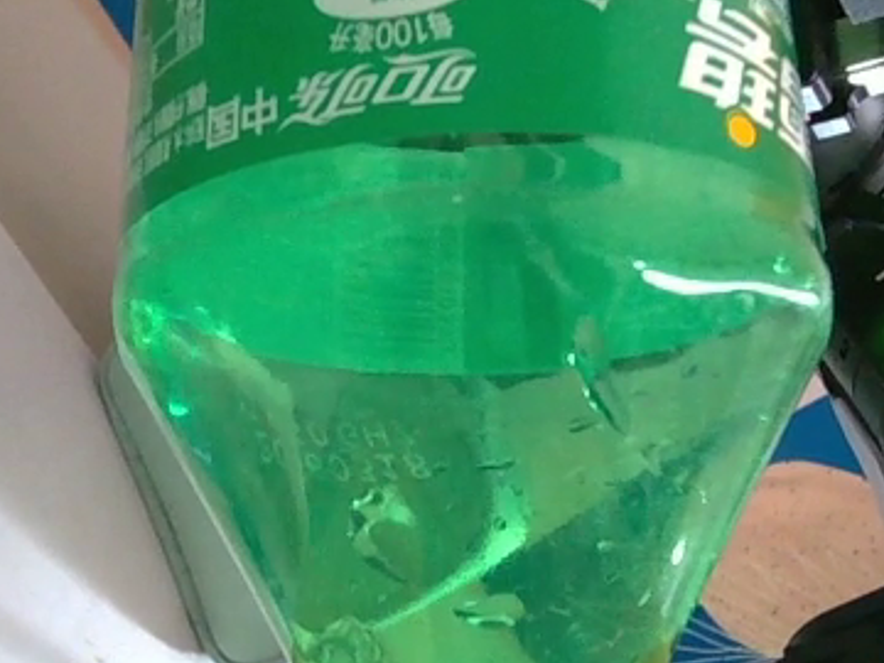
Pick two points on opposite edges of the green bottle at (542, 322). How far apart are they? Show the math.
Physical size ≈ 5.5 cm
Endpoints: (119, 322), (828, 322)
Size in pixels = 828 - 119 = 709 px
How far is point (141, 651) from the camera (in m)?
0.58
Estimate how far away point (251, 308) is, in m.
0.07
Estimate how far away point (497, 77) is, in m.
0.07
